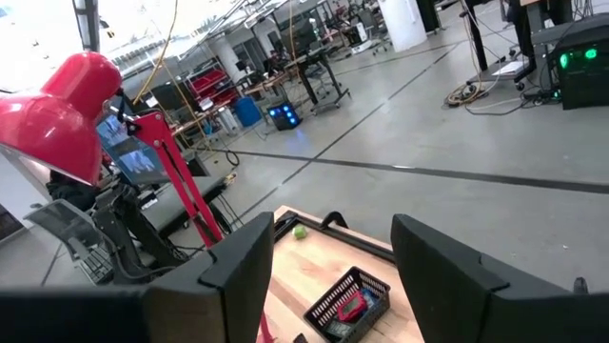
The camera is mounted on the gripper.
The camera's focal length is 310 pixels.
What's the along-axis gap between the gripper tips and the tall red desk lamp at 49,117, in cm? 18.6 cm.
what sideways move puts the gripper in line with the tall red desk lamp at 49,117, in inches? 9.7 in to the left.
